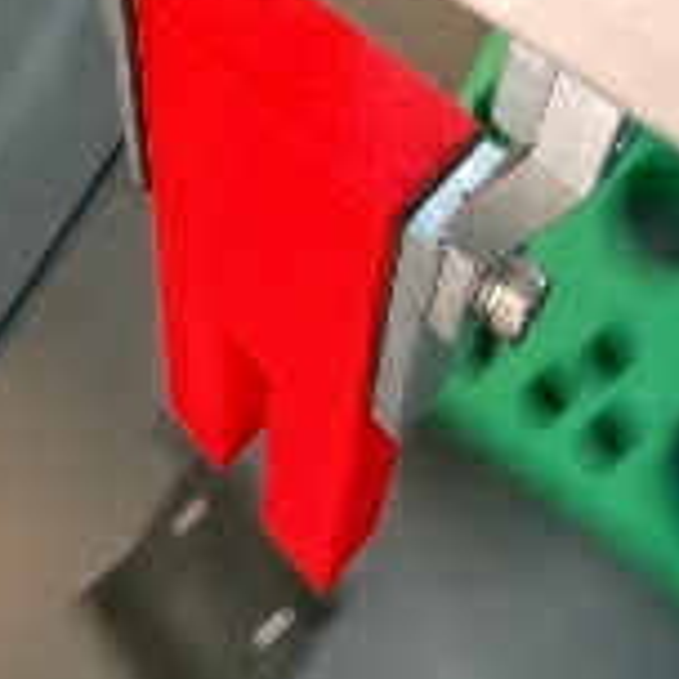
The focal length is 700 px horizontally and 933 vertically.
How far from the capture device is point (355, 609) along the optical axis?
415mm

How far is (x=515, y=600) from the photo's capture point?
1.317ft

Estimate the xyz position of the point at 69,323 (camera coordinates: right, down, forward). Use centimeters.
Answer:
(-19.6, -0.9, 48.8)

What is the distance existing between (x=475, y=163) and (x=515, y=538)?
317 mm

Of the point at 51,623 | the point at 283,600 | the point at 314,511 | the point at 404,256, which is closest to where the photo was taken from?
the point at 404,256

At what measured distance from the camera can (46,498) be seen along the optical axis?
0.46 metres

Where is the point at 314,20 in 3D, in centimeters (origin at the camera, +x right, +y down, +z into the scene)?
(-0.5, -4.6, 13.7)

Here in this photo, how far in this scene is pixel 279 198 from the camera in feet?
0.42

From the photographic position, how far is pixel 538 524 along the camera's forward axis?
40.7 cm

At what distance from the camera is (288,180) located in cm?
12.6

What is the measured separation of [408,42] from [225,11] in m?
0.37

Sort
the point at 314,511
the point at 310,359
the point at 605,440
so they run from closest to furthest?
1. the point at 310,359
2. the point at 314,511
3. the point at 605,440

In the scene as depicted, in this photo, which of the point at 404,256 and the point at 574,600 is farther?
the point at 574,600

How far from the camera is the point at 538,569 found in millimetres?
403

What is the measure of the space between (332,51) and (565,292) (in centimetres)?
27.6

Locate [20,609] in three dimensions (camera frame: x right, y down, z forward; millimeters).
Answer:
(-221, 141, 452)

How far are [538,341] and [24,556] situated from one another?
0.35 meters

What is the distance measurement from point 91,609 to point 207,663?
7.6 centimetres

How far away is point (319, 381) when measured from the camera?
0.472 feet

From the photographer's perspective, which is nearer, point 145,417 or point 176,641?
point 176,641

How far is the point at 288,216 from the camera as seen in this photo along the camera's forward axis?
0.13 meters

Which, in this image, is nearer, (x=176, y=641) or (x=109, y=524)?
(x=176, y=641)

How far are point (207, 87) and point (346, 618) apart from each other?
327 mm
